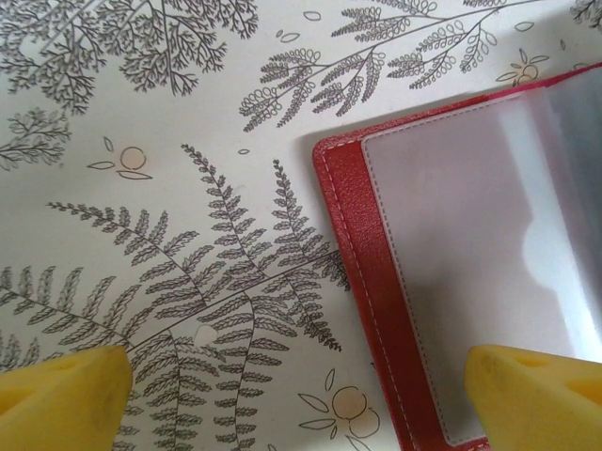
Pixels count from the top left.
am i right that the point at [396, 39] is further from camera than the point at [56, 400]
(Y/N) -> Y.
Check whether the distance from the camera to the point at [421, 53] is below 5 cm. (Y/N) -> N.
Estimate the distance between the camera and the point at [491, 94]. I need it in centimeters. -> 11.7 cm.
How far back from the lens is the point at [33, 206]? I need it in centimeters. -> 10.9 cm.
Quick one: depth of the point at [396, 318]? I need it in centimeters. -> 11.1 cm.
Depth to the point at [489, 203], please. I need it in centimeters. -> 11.1 cm.
